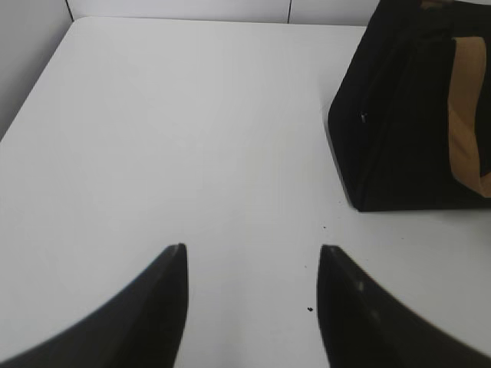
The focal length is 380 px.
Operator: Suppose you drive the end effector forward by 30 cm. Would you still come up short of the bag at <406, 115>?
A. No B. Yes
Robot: A
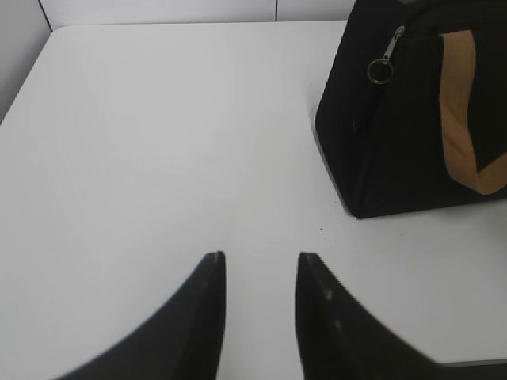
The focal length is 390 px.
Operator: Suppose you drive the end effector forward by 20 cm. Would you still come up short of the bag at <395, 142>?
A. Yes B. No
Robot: A
